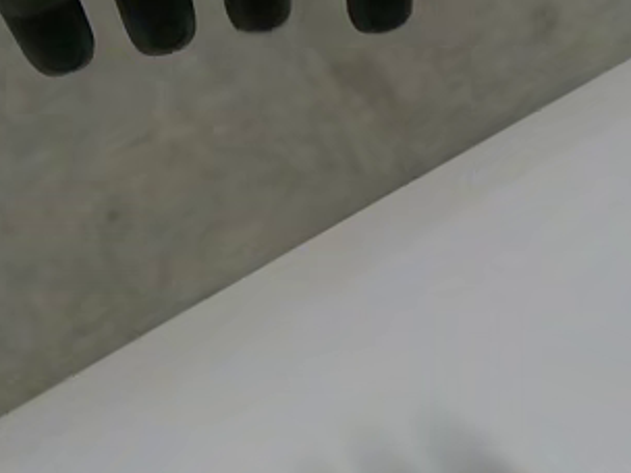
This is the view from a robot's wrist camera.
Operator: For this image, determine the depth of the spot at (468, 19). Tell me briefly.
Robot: 72.5 cm, roughly.
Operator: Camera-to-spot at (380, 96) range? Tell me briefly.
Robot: Roughly 71.6 cm.
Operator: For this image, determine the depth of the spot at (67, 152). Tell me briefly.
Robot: Approximately 66.8 cm.
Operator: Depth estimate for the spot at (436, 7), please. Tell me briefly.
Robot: Approximately 71.8 cm.
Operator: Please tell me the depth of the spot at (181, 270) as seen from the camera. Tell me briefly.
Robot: It's about 69.6 cm away.
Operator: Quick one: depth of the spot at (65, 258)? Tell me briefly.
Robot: Roughly 67.6 cm from the viewpoint.
